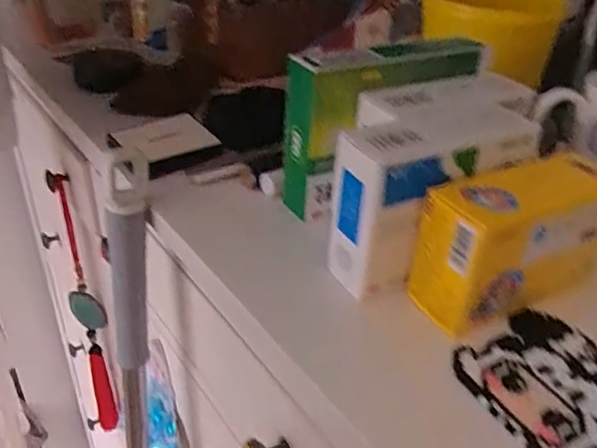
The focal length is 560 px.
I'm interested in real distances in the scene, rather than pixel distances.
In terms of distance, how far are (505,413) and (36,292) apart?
40.78 inches

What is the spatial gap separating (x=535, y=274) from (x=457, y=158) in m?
0.085

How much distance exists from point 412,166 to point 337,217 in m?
0.060

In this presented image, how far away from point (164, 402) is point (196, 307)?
19.6 cm

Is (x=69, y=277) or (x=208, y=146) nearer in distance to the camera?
(x=208, y=146)

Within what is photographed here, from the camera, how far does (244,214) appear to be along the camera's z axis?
46.2 cm

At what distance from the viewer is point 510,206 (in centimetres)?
29.6

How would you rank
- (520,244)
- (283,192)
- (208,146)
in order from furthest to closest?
(208,146) → (283,192) → (520,244)

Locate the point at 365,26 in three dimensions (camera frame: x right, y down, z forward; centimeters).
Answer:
(7.1, -20.9, 59.4)

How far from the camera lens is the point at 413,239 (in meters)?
0.330

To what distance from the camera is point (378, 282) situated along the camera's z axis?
34.5 cm

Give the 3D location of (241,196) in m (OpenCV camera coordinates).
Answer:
(-0.046, -0.023, 0.458)

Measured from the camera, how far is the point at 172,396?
60.8 cm

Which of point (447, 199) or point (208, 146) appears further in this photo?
point (208, 146)

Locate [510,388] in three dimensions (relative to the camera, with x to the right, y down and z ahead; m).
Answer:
(0.110, 0.085, 0.291)

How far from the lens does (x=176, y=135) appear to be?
0.494 meters

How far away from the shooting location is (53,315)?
3.827 feet

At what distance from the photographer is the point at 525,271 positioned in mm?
321

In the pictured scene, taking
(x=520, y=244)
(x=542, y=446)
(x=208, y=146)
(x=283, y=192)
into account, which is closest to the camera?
(x=542, y=446)

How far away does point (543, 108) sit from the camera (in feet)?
1.276

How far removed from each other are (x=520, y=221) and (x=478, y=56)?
17.7cm

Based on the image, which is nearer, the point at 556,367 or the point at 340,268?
the point at 556,367

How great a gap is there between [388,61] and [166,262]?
0.850 feet
